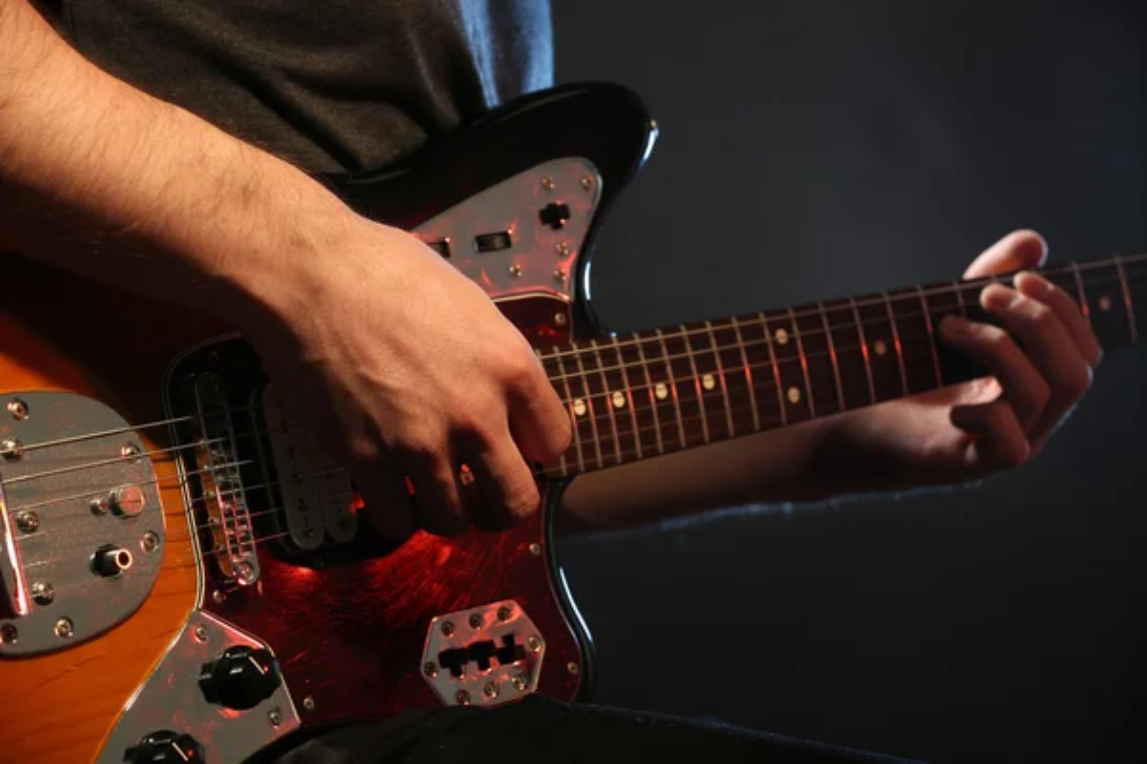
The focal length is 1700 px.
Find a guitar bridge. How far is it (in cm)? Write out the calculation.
Position in the image: (222, 482)
Edges: (203, 375), (241, 585)
Size in the image = sqrt((241 - 203)^2 + (585 - 375)^2) = 213 px
True size ≈ 8.2 cm
Depth = focal length * true size / size in the image = 1700 * 8.2 / 213 = 65.4 cm
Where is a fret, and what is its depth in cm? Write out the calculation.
Position in the image: (612, 403)
Edges: (595, 340), (626, 461)
Size in the image = sqrt((626 - 595)^2 + (461 - 340)^2) = 125 px
True size ≈ 5.4 cm
Depth = focal length * true size / size in the image = 1700 * 5.4 / 125 = 73.4 cm
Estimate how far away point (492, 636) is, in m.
0.702
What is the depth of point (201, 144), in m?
0.631
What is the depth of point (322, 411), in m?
0.643
